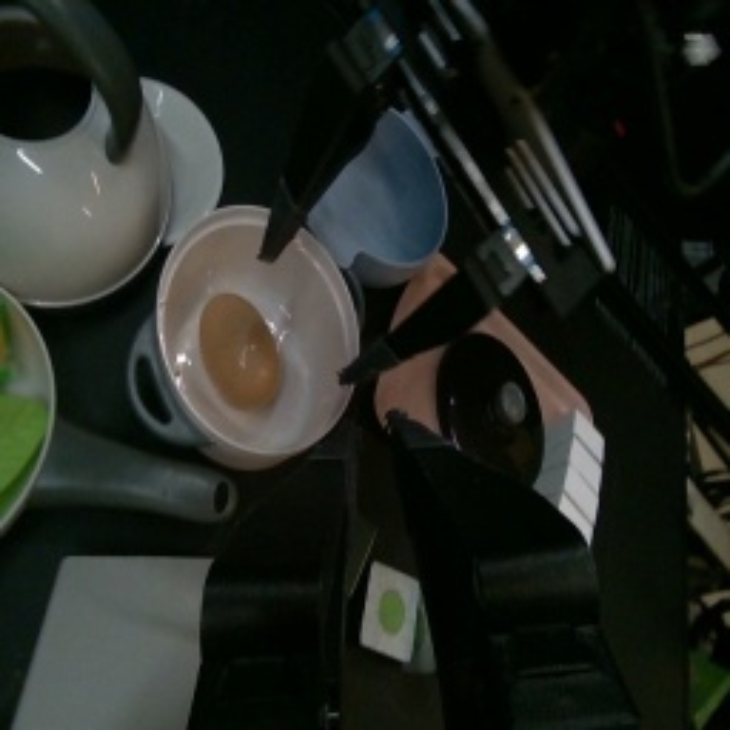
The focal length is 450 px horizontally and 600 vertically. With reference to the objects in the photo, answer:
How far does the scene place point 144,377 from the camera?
224 millimetres

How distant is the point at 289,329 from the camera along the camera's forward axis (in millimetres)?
293

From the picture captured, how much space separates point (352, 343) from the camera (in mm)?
277

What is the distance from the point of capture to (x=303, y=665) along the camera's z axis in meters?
0.069

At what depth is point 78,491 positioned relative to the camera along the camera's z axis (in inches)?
8.23

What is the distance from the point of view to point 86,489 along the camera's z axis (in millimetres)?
210

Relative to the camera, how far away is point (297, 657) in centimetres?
7.0

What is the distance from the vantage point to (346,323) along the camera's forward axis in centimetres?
27.9
